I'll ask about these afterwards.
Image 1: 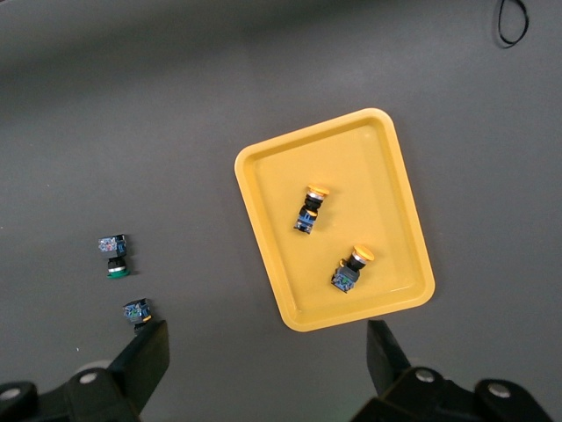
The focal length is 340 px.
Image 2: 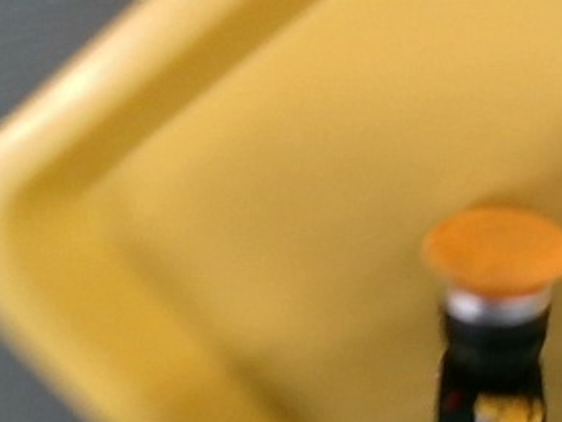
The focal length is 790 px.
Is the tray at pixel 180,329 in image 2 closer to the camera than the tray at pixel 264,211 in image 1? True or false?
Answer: true
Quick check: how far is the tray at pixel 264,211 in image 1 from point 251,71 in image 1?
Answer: 23.8 cm
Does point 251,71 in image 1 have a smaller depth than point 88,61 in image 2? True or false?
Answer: false
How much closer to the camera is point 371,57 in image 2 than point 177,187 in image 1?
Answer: 40.9 cm
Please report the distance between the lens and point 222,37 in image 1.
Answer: 56.7 cm
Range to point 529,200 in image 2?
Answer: 21.3 cm
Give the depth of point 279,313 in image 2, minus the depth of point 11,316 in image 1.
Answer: -46.7 cm
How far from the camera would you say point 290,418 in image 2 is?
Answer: 26.1 cm
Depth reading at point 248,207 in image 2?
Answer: 23.5 cm
